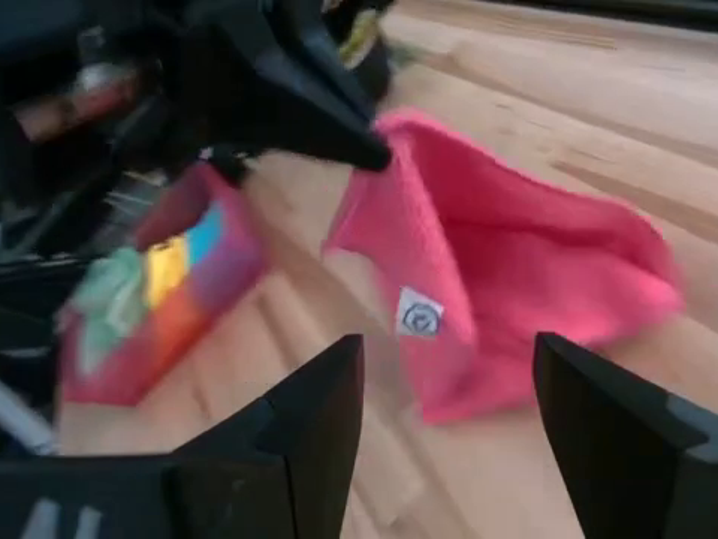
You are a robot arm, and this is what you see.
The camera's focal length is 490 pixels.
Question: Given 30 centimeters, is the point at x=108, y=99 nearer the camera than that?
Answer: yes

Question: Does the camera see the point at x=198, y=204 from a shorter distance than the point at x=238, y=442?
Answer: no

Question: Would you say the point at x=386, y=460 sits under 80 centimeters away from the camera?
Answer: yes

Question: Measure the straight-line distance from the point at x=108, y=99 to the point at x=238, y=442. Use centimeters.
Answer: From the point at x=108, y=99 to the point at x=238, y=442 it is 15.6 centimeters.

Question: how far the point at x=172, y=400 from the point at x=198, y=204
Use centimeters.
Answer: The direct distance between the point at x=172, y=400 and the point at x=198, y=204 works out to 24.8 centimeters.

